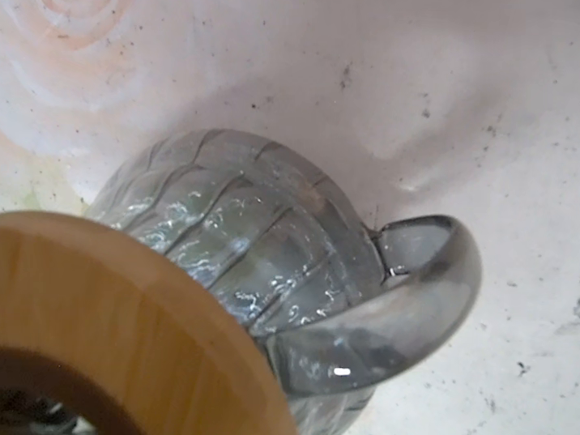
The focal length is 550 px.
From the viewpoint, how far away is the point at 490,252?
6.86 inches

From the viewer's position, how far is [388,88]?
173 millimetres

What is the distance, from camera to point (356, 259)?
156 mm

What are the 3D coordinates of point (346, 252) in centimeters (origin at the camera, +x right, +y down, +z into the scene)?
(1.6, 1.0, 15.5)

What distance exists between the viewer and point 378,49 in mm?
172

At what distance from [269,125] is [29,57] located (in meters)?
0.095

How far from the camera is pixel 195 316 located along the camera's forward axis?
8.8 centimetres

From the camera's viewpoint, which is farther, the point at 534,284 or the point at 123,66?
the point at 123,66

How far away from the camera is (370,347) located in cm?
10.1

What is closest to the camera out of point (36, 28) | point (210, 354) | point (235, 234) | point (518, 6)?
point (210, 354)

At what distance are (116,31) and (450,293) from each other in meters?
0.147

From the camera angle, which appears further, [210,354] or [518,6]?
[518,6]

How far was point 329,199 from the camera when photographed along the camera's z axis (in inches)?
6.31

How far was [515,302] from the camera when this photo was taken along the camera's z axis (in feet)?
0.574

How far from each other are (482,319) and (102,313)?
134mm

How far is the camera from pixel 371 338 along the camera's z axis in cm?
10.1

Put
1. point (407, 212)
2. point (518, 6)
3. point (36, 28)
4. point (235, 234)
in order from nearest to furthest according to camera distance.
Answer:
point (235, 234) < point (518, 6) < point (407, 212) < point (36, 28)

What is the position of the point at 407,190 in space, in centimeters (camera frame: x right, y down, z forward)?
(3.9, -0.7, 17.8)

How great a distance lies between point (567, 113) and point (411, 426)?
0.112m

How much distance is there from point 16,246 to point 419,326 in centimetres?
7.2

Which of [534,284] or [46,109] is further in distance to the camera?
[46,109]

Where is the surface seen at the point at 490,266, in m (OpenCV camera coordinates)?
(0.066, 0.016, 0.175)
